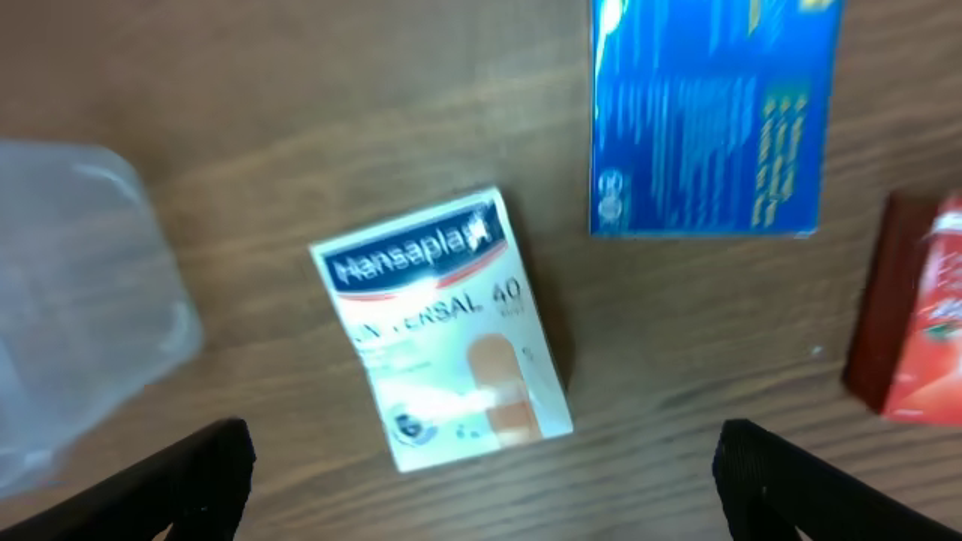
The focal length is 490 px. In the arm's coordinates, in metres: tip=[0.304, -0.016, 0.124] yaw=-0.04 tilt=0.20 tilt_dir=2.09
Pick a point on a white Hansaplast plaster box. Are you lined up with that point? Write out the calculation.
White Hansaplast plaster box: pixel (444, 322)
Where the gripper would land: (505, 293)
Gap right in the image ≈ -0.024 m
Gap up in the image ≈ -0.012 m
Image right, in the arm's axes = (cos(yaw), sin(yaw)) = (cos(-0.04), sin(-0.04)) = (0.999, -0.040)
Image up, in the arm's axes = (-sin(yaw), cos(yaw)) = (0.040, 0.999)
Move = gap right · image right + gap up · image up = -0.024 · (0.999, -0.040) + (-0.012) · (0.040, 0.999) = (-0.024, -0.011) m
New position = tip + move = (0.304, -0.016) + (-0.024, -0.011) = (0.280, -0.027) m
Length of the move = √((-0.024)² + (-0.011)²) = 0.026 m
Lined up (within 0.02 m)? 0.026 ≥ 0.02, so no
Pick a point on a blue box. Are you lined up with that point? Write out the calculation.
Blue box: pixel (707, 111)
Where the gripper would land: (505, 293)
Gap right in the image ≈ 0.070 m
Gap up in the image ≈ 0.069 m
Image right, in the arm's axes = (cos(yaw), sin(yaw)) = (cos(-0.04), sin(-0.04)) = (0.999, -0.040)
Image up, in the arm's axes = (-sin(yaw), cos(yaw)) = (0.040, 0.999)
Move = gap right · image right + gap up · image up = 0.070 · (0.999, -0.040) + 0.069 · (0.040, 0.999) = (0.073, 0.066) m
New position = tip + move = (0.304, -0.016) + (0.073, 0.066) = (0.377, 0.050) m
Length of the move = √(0.073² + 0.066²) = 0.098 m
Lined up (within 0.02 m)? 0.098 ≥ 0.02, so no
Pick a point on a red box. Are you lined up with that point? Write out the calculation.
Red box: pixel (917, 317)
Where the gripper would land: (505, 293)
Gap right in the image ≈ 0.151 m
Gap up in the image ≈ -0.004 m
Image right, in the arm's axes = (cos(yaw), sin(yaw)) = (cos(-0.04), sin(-0.04)) = (0.999, -0.040)
Image up, in the arm's axes = (-sin(yaw), cos(yaw)) = (0.040, 0.999)
Move = gap right · image right + gap up · image up = 0.151 · (0.999, -0.040) + (-0.004) · (0.040, 0.999) = (0.151, -0.010) m
New position = tip + move = (0.304, -0.016) + (0.151, -0.010) = (0.455, -0.026) m
Length of the move = √(0.151² + (-0.010)²) = 0.151 m
Lined up (within 0.02 m)? 0.151 ≥ 0.02, so no
